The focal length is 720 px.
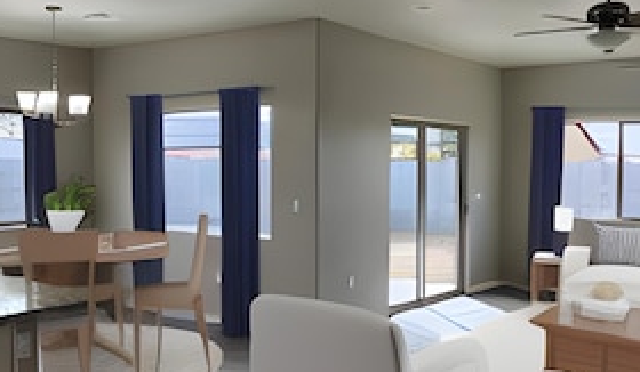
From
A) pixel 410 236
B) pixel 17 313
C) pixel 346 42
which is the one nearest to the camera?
pixel 17 313

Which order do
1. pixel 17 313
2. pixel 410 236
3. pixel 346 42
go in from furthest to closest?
1. pixel 410 236
2. pixel 346 42
3. pixel 17 313

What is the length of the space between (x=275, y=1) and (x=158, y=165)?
2412mm

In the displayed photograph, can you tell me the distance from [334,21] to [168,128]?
7.36 feet

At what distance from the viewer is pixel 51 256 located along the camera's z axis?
4.60m

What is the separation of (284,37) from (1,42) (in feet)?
9.40

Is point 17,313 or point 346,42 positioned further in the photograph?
point 346,42

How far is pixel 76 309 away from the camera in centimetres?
317

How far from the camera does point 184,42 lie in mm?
7056

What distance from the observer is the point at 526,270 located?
8739mm

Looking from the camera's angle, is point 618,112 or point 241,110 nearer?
point 241,110

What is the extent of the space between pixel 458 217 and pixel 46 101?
4715 millimetres

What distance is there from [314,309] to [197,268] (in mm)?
2231

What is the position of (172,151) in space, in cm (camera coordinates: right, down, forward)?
(-150, -35, 750)

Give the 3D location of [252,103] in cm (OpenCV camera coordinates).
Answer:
(-58, -72, 637)

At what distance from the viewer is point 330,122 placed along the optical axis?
6197 millimetres

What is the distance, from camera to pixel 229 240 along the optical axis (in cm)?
652

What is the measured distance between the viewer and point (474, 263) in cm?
847

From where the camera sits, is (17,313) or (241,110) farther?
(241,110)

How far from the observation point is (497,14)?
19.0ft

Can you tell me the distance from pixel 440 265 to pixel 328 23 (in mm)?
3256

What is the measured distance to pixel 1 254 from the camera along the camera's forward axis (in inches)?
224

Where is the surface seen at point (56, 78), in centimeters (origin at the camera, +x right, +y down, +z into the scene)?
(-268, -110, 752)
